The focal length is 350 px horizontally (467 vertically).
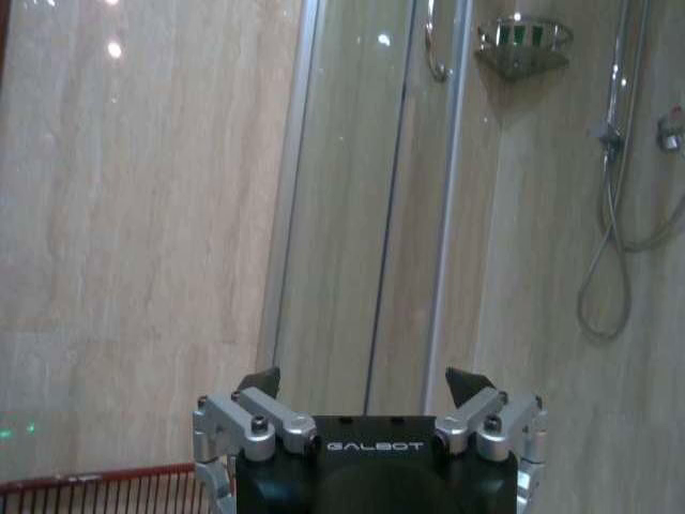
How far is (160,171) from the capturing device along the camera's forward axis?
71.4 cm

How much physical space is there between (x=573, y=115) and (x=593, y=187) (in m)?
0.206

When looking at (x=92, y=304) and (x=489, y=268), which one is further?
(x=489, y=268)

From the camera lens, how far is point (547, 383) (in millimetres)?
1096

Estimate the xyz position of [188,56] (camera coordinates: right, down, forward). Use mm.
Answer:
(-330, -323, 730)

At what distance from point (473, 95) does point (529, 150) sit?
0.813ft

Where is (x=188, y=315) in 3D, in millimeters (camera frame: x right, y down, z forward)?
(-344, 89, 761)

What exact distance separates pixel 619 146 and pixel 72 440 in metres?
1.452

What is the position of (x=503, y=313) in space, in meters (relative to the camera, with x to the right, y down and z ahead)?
(0.564, 0.140, 1.245)

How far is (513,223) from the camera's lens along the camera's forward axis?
4.132ft

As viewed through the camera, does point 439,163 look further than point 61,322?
No

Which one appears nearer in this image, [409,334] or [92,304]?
[409,334]

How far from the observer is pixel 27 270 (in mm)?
614

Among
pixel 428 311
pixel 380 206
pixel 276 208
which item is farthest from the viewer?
pixel 276 208

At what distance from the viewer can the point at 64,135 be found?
63.1cm

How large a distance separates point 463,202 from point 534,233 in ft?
0.812

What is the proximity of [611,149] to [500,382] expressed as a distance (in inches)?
25.36

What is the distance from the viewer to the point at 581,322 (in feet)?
3.419

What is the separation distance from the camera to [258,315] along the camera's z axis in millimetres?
844

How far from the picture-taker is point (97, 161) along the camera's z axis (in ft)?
2.161

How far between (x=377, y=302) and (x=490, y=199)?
0.951m

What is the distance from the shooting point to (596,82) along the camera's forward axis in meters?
1.092

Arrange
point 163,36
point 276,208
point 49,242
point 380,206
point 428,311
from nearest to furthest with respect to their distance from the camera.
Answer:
point 428,311 → point 380,206 → point 49,242 → point 163,36 → point 276,208
